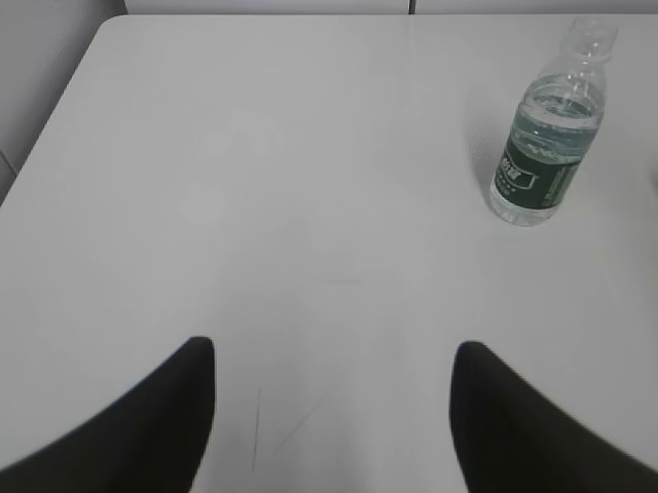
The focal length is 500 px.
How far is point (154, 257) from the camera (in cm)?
42.2
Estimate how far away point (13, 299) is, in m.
0.40
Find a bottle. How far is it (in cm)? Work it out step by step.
Location: (546, 138)
Opposite edges: (506, 221), (606, 22)
Size in pixels = √((606 − 506)² + (221 − 22)²) = 223 px
Real size ≈ 16.6 cm
Depth = focal length × real size ÷ size in pixels = 500 × 16.6 ÷ 223 = 37.2 cm
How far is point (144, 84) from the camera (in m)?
0.58
